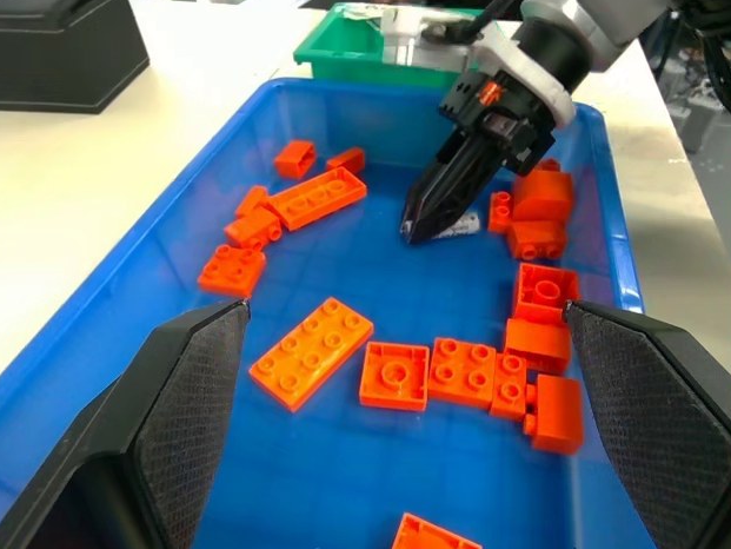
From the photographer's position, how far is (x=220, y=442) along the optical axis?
83 millimetres

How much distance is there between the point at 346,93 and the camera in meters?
0.325

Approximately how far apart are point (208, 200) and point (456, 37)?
0.588ft

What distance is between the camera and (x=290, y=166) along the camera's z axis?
0.334 metres

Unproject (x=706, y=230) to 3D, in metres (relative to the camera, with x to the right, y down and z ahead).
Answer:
(0.230, -0.030, 0.308)

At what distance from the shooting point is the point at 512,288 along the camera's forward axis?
0.263m

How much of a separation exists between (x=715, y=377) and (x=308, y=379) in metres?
0.174

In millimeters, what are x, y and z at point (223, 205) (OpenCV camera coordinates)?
(-87, -42, 281)

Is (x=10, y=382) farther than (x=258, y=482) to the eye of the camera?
No

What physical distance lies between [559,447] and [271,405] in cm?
12.9

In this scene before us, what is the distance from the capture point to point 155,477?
0.197 feet

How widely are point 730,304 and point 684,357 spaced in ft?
0.821

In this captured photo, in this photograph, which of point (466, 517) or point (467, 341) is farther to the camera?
point (467, 341)

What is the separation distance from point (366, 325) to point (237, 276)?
8.0cm

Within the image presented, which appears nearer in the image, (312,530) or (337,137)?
(312,530)

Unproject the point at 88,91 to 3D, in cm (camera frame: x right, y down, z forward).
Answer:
(-25.6, -17.0, 42.2)

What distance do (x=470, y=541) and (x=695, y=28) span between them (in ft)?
0.895

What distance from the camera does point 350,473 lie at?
0.196 metres

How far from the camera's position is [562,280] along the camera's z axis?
9.57 inches

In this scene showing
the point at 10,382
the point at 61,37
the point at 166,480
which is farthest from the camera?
the point at 61,37

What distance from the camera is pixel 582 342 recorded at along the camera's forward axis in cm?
9.6

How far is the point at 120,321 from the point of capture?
8.23 inches

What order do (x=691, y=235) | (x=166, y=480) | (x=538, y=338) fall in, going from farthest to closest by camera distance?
1. (x=691, y=235)
2. (x=538, y=338)
3. (x=166, y=480)
